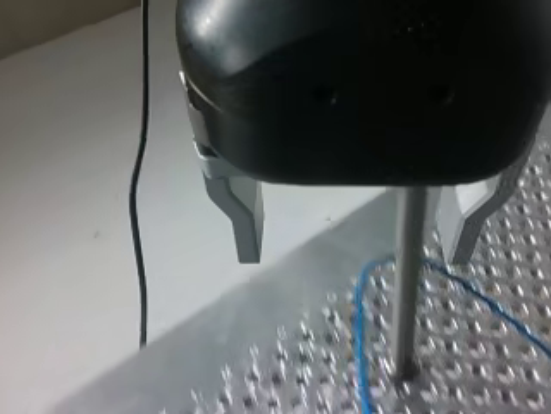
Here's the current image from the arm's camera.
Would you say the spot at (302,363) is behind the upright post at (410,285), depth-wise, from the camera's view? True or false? true
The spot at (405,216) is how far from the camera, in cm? 21.0 cm, roughly.
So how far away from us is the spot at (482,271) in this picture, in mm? It's about 333 mm away.
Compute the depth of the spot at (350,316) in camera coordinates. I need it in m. Somewhere near 0.324 m.
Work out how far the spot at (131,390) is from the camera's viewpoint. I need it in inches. Depth: 12.2 in.
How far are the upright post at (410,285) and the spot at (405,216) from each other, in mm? It comes to 42 mm.
